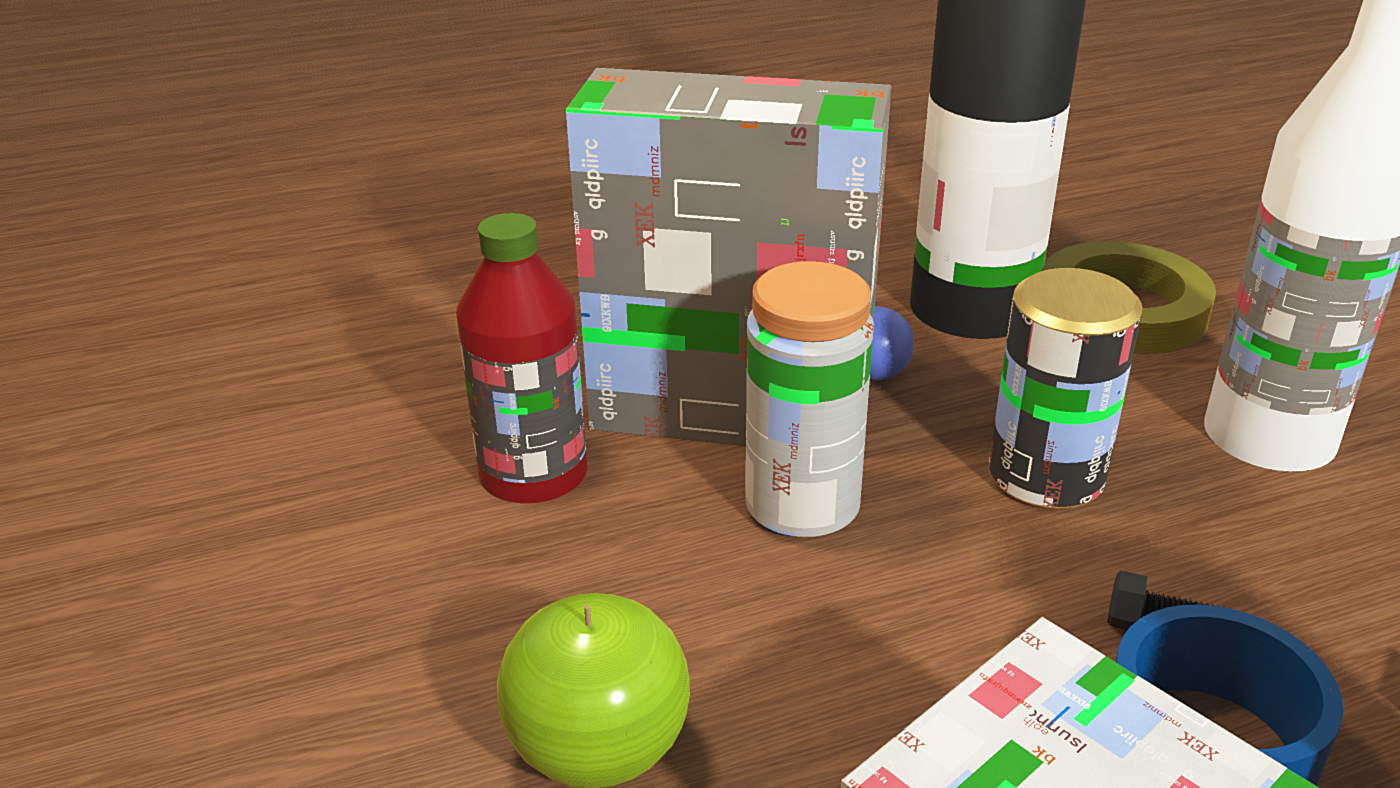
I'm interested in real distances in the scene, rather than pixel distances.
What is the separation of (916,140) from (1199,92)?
0.307m

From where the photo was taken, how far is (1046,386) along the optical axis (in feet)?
2.211

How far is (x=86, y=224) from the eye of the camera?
102.8 centimetres

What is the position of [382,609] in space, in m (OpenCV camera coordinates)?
(-0.163, 0.111, 0.660)

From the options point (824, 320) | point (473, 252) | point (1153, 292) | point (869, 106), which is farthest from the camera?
point (473, 252)

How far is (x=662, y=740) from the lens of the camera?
53.9 centimetres

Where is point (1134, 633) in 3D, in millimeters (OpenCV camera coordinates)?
(194, 107, 573)

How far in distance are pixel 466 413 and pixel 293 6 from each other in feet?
2.910

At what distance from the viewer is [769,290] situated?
642 mm

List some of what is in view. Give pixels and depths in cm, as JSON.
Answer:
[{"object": "jar", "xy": [807, 397], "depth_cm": 64.2}, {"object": "bottle", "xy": [521, 368], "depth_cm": 67.8}]

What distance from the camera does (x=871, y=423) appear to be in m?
0.790

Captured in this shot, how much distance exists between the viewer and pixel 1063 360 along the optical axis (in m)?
0.662

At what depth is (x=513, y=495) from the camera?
0.727 metres

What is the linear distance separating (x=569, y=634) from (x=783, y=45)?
3.142 ft

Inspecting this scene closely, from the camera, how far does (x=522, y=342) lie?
0.669 metres

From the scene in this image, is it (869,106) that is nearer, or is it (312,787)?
(312,787)

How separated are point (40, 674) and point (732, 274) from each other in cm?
40.4

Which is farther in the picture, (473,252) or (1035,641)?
(473,252)
